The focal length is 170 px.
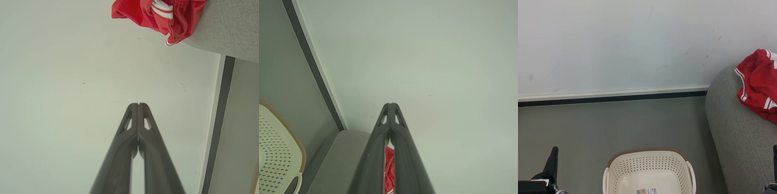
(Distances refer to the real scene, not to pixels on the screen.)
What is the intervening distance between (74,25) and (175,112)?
49.6cm

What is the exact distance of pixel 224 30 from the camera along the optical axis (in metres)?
0.205

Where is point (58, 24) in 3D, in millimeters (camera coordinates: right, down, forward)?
(-225, -232, 558)

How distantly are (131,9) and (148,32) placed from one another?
266mm

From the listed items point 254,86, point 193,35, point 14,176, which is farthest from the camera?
point 14,176

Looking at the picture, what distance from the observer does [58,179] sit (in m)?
0.816

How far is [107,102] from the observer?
0.673 m

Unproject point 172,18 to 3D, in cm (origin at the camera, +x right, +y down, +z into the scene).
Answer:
(5.8, -10.6, 22.5)

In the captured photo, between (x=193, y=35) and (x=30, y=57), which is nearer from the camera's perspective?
(x=193, y=35)

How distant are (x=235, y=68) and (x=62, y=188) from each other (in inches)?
38.19

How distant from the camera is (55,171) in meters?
0.795

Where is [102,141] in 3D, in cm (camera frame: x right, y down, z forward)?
(-12.0, 19.9, 74.4)

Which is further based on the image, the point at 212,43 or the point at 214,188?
the point at 214,188

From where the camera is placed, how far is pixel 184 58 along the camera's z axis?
0.610 meters

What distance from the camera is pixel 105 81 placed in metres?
0.640

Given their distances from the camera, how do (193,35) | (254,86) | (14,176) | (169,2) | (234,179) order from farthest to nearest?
(14,176) → (234,179) → (254,86) → (193,35) → (169,2)

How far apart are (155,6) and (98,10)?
37.9 centimetres

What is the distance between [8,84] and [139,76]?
47.0 centimetres

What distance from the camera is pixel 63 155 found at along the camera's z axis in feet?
2.494

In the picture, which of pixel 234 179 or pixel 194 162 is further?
pixel 194 162

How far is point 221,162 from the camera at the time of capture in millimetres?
740

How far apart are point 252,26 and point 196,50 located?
1.531ft

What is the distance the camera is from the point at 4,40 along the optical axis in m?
0.569
